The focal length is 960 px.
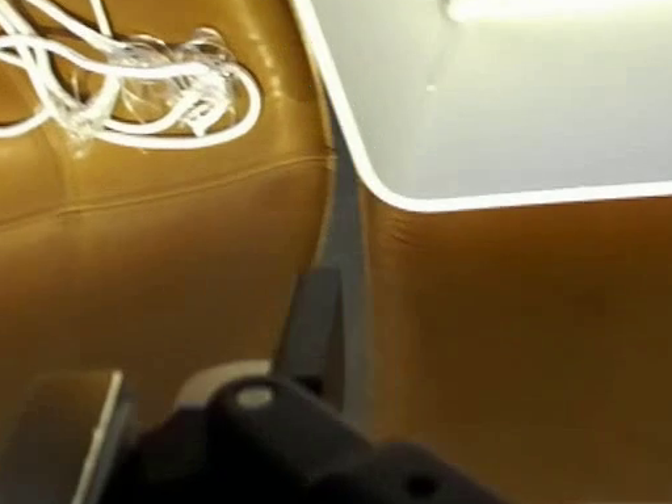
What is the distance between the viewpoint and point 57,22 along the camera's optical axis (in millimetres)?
605

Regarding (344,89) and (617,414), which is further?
(617,414)

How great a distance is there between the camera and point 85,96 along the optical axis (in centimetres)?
63.7

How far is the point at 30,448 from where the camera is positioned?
10.8 cm

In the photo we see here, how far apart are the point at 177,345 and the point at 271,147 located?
13.3 centimetres

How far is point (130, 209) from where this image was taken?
658 millimetres

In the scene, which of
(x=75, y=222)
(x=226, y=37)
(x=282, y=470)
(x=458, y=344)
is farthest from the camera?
(x=75, y=222)

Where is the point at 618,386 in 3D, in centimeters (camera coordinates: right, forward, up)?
(13.9, 46.6, -6.6)

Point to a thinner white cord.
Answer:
(175,71)

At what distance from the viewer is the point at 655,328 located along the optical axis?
1.575 ft

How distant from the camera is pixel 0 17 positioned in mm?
611

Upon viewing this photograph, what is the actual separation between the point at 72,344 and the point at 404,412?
0.226 m

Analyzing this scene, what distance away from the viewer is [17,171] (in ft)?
2.248

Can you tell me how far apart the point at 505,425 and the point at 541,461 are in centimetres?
2.7

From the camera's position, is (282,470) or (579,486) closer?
(282,470)

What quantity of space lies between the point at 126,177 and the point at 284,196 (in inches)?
5.08

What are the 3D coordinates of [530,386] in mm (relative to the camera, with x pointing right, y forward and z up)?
(98, 481, -68)

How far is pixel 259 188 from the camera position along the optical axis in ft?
1.980
